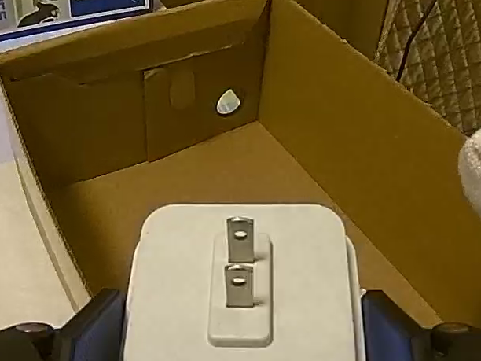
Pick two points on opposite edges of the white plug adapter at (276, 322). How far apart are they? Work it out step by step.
Physical size ~ 5.4 cm
Edges: (125, 322), (361, 322)
Size in the image = 361 - 125 = 236 px
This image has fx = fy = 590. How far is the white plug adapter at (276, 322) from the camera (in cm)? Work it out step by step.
Depth = focal length * physical size / size in the image = 590 * 5.4 / 236 = 13.5 cm
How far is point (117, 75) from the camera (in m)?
0.393
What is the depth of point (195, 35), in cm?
40.5
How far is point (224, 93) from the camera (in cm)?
46.4
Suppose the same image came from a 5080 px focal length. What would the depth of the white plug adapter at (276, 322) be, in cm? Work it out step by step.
Depth = focal length * physical size / size in the image = 5080 * 5.4 / 236 = 116.2 cm
